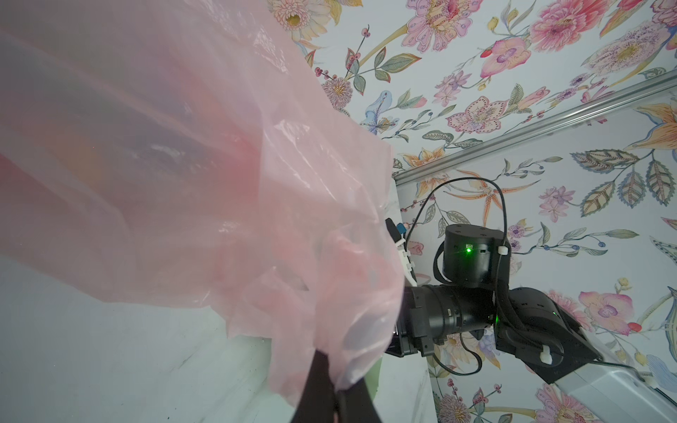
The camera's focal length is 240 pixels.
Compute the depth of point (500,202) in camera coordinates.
742 mm
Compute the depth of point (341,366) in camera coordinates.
72 mm
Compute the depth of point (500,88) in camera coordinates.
601 mm
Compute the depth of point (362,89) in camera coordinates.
577 mm
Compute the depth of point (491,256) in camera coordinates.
274 mm
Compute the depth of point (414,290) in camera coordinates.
269 mm
